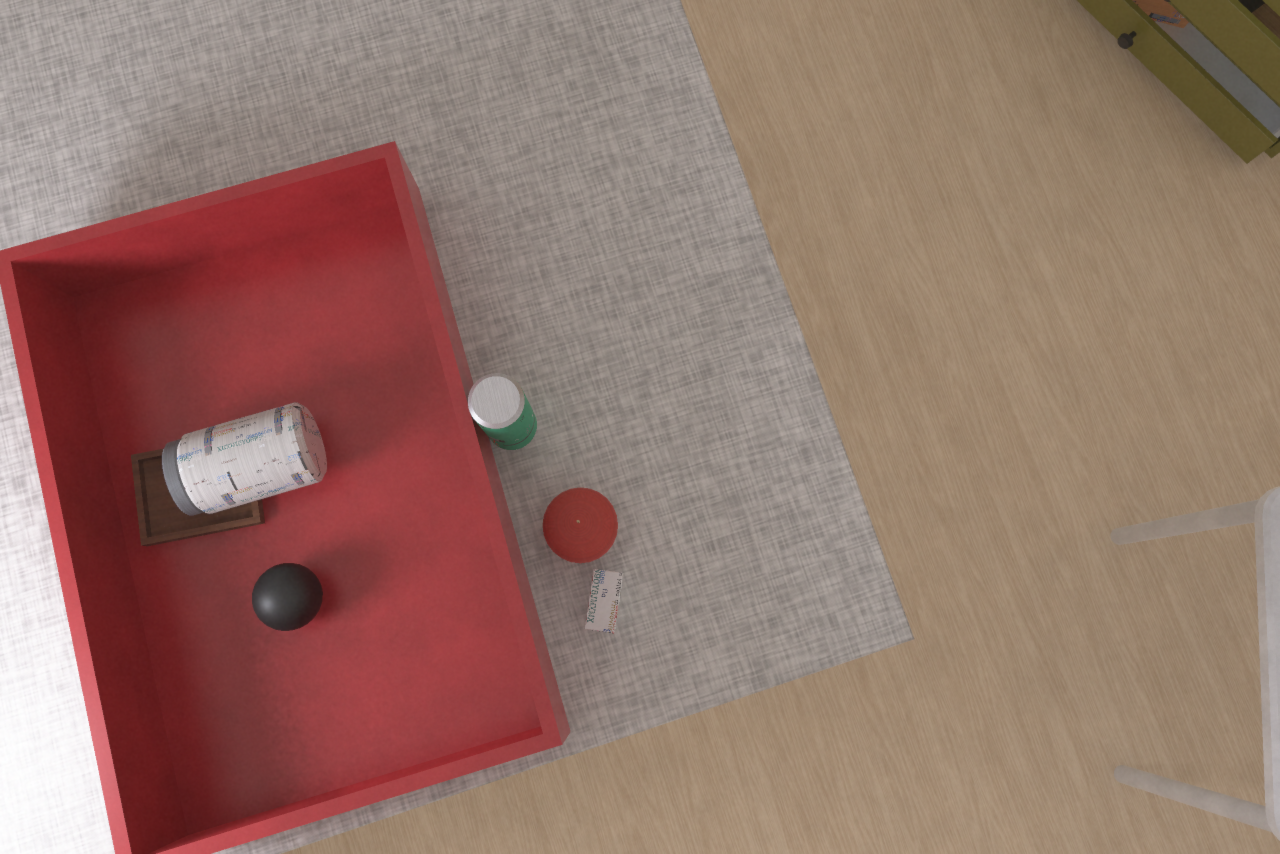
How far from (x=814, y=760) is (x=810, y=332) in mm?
708

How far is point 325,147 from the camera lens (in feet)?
3.906

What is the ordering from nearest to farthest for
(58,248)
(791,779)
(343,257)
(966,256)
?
(58,248) < (343,257) < (791,779) < (966,256)

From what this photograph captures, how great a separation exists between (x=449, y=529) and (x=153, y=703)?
1.094 ft

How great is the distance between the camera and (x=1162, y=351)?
185.0 cm

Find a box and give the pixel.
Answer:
(604, 601)

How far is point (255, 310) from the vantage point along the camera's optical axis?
115.4 cm

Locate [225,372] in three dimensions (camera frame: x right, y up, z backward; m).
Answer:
(-0.439, 0.058, -1.141)

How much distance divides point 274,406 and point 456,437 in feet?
0.641

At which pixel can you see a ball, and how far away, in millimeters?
(287, 596), 1035 millimeters

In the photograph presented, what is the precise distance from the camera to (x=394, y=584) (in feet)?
3.614

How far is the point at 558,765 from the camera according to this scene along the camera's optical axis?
5.660 feet

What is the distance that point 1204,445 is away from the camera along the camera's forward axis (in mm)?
1820

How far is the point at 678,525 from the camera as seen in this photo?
111.6 cm

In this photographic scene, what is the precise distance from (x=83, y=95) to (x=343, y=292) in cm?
37.9

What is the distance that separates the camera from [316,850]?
5.583 feet

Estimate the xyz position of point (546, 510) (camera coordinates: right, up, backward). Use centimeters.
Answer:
(-9.3, -8.3, -107.4)

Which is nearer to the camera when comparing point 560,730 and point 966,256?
point 560,730
